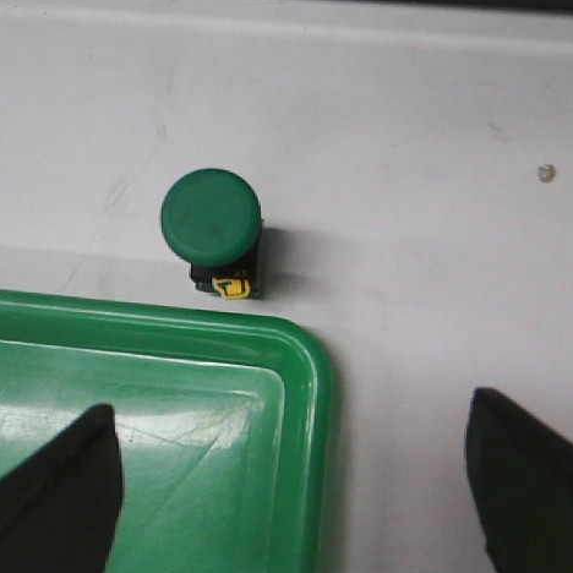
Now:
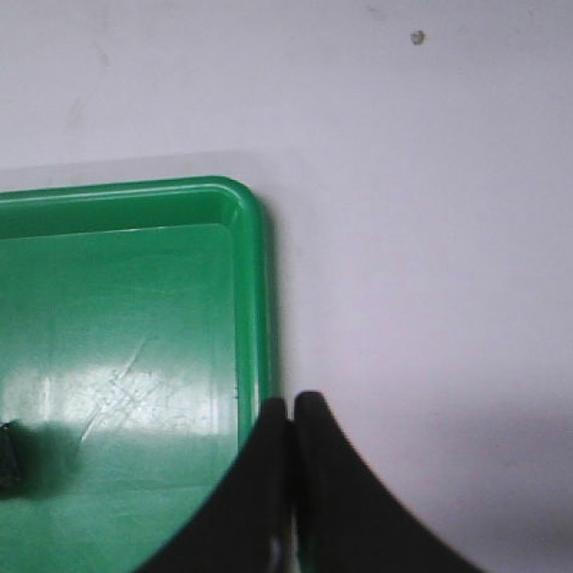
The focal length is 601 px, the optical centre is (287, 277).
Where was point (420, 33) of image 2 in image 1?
[550, 168]
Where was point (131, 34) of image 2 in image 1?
[199, 107]
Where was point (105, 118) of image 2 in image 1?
[153, 206]
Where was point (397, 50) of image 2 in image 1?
[519, 185]
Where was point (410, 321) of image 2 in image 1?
hidden
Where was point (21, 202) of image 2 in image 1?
[32, 309]
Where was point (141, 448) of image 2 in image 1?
out of view
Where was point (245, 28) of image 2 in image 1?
[338, 124]
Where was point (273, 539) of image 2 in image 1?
on the gripper
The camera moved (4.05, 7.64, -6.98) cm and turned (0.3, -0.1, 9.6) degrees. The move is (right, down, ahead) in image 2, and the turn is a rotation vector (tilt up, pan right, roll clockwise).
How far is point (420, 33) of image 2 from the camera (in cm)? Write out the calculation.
Match in image 1: (550, 168)
Lens distortion: small
With the camera's turn undone = (550, 168) rotated by (-0.3, 0.1, -9.6) degrees = (529, 129)
Disparity in x = 529 - 420 = 109 px
Pixels from centre = 529 - 287 = 242 px
Depth = (focal length * move right - pixels from centre * move ahead) / disparity = (601 * 4.05 - 242 * (-6.98)) / 109 = (2434.05 - (-1689.16)) / 109 = 4123.21 / 109 = 37.8 cm
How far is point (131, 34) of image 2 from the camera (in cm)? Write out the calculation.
Match in image 1: (199, 107)
Lens distortion: small
With the camera's turn undone = (199, 107) rotated by (-0.3, 0.1, -9.6) degrees = (173, 127)
Disparity in y = 127 - 34 = 93 px
Pixels from centre = 127 - 277 = -150 px
Depth = (focal length * move down - pixels from centre * move ahead) / disparity = (601 * 7.64 - (-150) * (-6.98)) / 93 = (4591.64 - 1047) / 93 = 3544.64 / 93 = 38.1 cm
